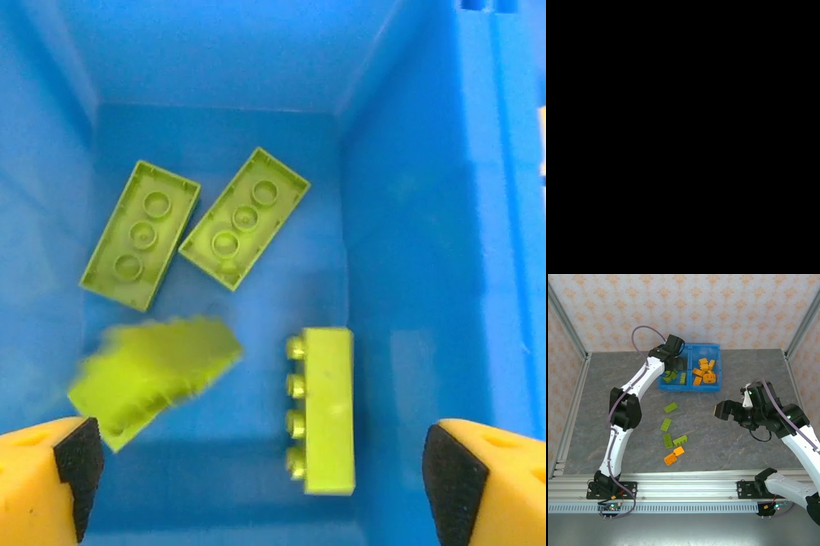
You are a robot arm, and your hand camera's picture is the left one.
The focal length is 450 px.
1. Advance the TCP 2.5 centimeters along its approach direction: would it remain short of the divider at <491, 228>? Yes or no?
Yes.
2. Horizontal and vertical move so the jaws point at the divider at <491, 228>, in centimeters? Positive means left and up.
-6.0, 3.2
